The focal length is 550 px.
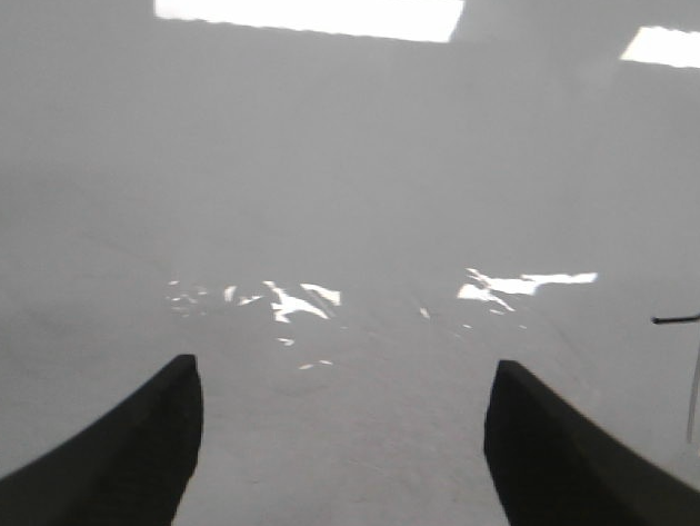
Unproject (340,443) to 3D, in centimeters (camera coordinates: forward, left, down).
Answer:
(24.0, 0.4, 7.7)

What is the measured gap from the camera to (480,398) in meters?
0.264

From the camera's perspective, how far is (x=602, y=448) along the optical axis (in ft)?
0.275

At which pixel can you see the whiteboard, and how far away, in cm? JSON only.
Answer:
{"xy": [350, 162], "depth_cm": 23.4}

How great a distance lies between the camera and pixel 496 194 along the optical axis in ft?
0.856

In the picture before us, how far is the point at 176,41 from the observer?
0.209 m

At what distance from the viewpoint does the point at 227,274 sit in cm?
21.9

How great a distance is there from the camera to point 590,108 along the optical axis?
10.95 inches

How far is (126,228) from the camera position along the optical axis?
20.5 centimetres

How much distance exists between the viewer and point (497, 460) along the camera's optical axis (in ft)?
0.365

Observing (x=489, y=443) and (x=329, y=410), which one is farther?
(x=329, y=410)

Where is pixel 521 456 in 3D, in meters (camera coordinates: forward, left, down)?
(0.099, -0.030, 0.034)

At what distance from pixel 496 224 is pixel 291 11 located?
13.2 cm

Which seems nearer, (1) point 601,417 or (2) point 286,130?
(2) point 286,130

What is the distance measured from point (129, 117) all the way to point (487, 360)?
0.619ft

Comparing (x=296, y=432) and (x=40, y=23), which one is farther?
(x=296, y=432)

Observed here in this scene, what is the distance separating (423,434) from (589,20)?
0.721 feet

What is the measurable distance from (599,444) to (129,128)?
0.612 feet
